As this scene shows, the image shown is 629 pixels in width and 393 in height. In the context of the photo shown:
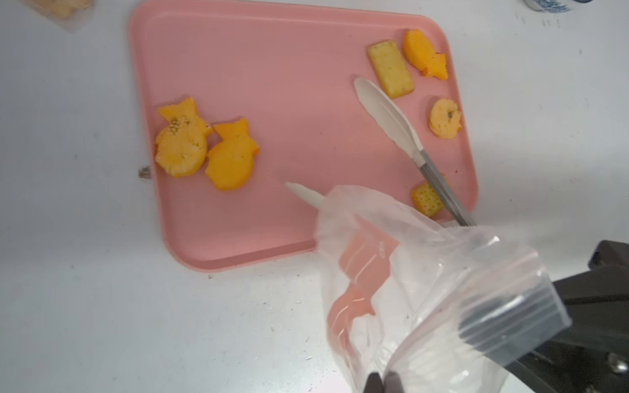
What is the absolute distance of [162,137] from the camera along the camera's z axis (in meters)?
0.265

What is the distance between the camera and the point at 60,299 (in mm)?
246

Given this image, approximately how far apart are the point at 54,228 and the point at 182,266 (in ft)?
0.293

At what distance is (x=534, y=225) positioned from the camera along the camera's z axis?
32.7 centimetres

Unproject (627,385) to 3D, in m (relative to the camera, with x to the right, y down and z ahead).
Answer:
(0.129, 0.073, 0.090)

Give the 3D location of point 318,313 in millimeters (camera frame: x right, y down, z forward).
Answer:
(6, 106, 269)

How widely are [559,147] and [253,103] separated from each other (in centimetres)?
40.9

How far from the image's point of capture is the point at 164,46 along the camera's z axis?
0.294 metres

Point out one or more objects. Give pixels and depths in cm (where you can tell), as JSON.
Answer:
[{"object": "cookies", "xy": [230, 158], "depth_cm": 26.5}, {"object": "resealable bag", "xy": [422, 291]}, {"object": "pink tray", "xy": [281, 57], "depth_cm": 31.1}]

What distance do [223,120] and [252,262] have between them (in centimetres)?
12.6

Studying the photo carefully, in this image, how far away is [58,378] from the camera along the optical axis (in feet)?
0.772

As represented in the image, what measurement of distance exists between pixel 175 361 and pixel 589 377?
0.278 m

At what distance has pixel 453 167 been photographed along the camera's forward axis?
319 millimetres

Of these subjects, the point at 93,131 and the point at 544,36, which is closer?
the point at 93,131

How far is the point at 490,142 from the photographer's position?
13.29 inches

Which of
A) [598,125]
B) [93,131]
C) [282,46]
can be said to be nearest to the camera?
[93,131]

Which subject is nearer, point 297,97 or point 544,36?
point 297,97

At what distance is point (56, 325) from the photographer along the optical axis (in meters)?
0.242
